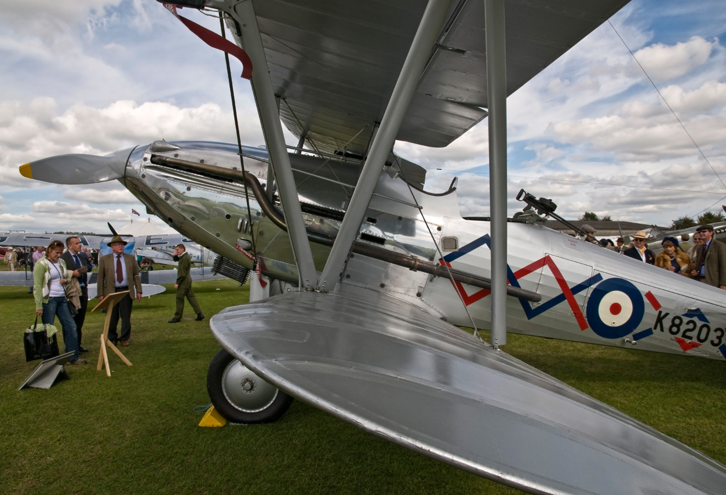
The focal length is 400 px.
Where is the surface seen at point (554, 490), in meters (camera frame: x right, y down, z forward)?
(0.30, 0.38, 0.63)

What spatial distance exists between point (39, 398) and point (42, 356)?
0.89 m

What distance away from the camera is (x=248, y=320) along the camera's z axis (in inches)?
53.1

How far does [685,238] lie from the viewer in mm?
14031

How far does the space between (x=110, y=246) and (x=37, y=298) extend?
1.28 metres

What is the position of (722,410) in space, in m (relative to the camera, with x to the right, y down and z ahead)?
(3.70, 1.67, 4.15)

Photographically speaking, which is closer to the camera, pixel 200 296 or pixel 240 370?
pixel 240 370

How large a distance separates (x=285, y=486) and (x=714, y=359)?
4.70 metres

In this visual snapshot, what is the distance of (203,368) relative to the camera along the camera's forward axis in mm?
4816

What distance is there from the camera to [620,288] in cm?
424

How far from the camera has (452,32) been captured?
293 cm

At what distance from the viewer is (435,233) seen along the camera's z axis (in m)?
4.25

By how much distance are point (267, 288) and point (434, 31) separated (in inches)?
130

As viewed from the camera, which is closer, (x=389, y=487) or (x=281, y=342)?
(x=281, y=342)

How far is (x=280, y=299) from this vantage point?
2.12 m

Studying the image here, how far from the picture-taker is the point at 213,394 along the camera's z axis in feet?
11.0

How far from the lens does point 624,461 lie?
2.68 ft

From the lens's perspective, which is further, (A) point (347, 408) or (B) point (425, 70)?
(B) point (425, 70)

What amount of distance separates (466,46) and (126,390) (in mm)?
4453

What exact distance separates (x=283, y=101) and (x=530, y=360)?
5.04 m

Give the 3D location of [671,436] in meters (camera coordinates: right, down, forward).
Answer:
(2.72, 1.66, 3.55)

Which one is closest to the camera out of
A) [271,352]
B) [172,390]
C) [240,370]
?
[271,352]

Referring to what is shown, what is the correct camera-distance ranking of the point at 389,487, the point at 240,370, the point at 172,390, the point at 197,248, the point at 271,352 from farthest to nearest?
the point at 197,248 > the point at 172,390 > the point at 240,370 > the point at 389,487 > the point at 271,352
